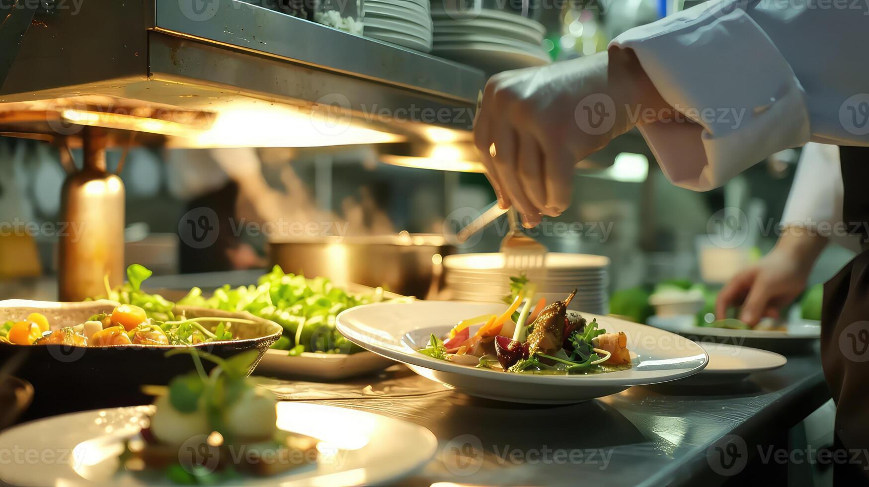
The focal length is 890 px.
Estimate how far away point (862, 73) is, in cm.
60.7
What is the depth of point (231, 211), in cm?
126.1
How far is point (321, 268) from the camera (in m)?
1.050
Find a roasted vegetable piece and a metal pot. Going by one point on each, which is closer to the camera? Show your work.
Roasted vegetable piece: pixel (549, 328), depth ≈ 72.1 cm
Metal pot: pixel (367, 260), depth ≈ 103.7 cm
Depths: 72.1 < 103.7
Closer: roasted vegetable piece
